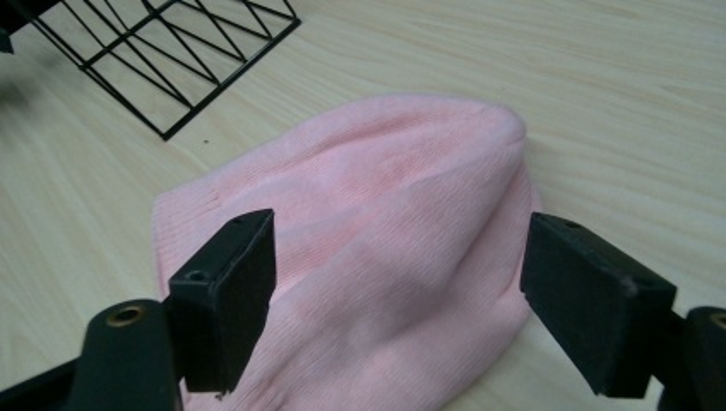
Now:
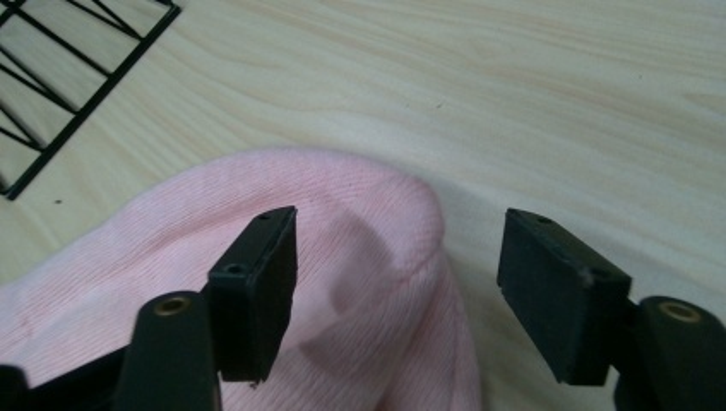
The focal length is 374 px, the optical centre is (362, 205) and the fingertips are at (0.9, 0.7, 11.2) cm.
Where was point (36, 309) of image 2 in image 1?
[225, 189]
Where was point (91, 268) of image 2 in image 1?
[270, 163]
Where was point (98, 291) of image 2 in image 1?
[274, 178]
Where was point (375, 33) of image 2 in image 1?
[455, 44]
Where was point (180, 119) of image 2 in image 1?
[306, 91]
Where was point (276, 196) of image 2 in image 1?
[411, 119]
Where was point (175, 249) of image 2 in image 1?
[335, 151]
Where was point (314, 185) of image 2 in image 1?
[438, 112]
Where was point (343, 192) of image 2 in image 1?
[456, 116]
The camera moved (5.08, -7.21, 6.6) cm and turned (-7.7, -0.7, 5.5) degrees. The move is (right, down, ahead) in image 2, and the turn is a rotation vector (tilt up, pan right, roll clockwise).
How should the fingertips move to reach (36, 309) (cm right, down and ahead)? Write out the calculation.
Same point in image 1: (225, 189)
Lens distortion: small
Without the rotation = (225, 189) rotated by (7.7, 0.7, -5.5) degrees = (225, 152)
Disparity in x = 225 - 36 = 189 px
Pixels from centre = 225 - 362 = -137 px
Depth = (focal length × move right - pixels from centre × move ahead) / disparity = (374 × 5.08 - (-137) × 6.6) / 189 = (1899.92 - (-904.2)) / 189 = 2804.12 / 189 = 14.8 cm
Right of the camera = (x - centre x) × depth / focal length = (36 - 362) × 14.8 / 374 = -12.9 cm
Down from the camera = (y - centre y) × depth / focal length = (309 - 205) × 14.8 / 374 = 4.1 cm
Offset = (right, down, depth) - fingertips = (-12.9, 4.1, 14.8) - (0.9, 0.7, 11.2) = (-13.8, 3.4, 3.6) cm
Between the fingers? no
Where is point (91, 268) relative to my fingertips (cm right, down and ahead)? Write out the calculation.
Same point in image 1: (270, 163)
Lens distortion: small
Without the rotation = (270, 163) rotated by (7.7, 0.7, -5.5) degrees = (267, 120)
Disparity in x = 267 - 91 = 176 px
Pixels from centre = 267 - 362 = -95 px
Depth = (focal length × move right - pixels from centre × move ahead) / disparity = (374 × 5.08 - (-95) × 6.6) / 176 = (1899.92 - (-627)) / 176 = 2526.92 / 176 = 14.4 cm
Right of the camera ≈ -10.6 cm
Down from the camera ≈ 2.4 cm
Offset = (right, down, depth) - fingertips = (-10.6, 2.4, 14.4) - (0.9, 0.7, 11.2) = (-11.5, 1.7, 3.2) cm
Between the fingers? no
